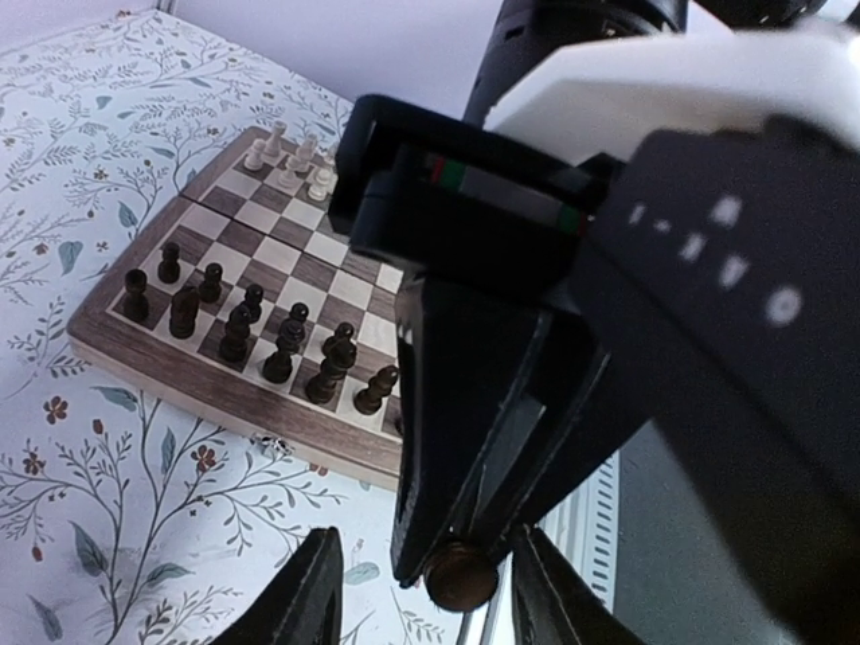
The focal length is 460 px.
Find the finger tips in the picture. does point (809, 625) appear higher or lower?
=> Lower
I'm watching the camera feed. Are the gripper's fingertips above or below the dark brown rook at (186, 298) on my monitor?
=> Below
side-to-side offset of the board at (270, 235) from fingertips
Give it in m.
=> 0.119 m left
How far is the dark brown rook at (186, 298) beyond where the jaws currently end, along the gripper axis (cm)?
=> Approx. 14.6 cm
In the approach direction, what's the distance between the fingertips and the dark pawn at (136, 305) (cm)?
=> Approx. 15.1 cm
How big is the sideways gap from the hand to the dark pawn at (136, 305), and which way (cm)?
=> 17.2 cm left
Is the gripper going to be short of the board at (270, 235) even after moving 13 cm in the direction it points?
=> Yep
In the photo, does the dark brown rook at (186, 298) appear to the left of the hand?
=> Yep
